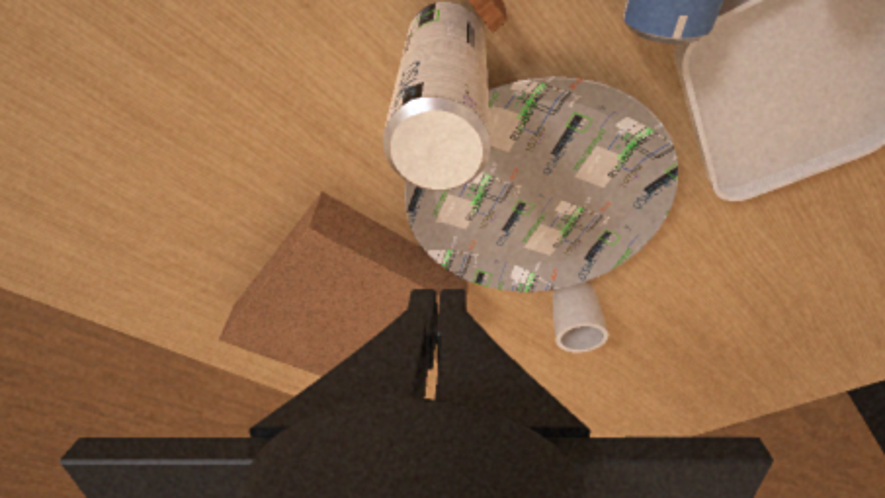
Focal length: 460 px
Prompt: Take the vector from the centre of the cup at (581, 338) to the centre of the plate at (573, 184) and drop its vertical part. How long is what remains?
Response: About 15 cm

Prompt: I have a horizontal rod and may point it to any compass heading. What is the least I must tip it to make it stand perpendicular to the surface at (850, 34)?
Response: About 90°

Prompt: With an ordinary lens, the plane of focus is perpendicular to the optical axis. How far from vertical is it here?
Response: About 45°

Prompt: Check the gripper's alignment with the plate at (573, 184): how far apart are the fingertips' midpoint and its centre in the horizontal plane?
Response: About 16 cm

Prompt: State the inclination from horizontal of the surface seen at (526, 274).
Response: About 30°

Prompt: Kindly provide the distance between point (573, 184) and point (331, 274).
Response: About 23 cm

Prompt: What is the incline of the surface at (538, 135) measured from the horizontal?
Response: About 0°

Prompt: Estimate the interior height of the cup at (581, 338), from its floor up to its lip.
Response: About 6 cm

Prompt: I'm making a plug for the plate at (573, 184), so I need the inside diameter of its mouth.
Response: About 23 cm

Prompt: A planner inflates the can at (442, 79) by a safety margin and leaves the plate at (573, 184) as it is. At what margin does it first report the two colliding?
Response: About 1 cm

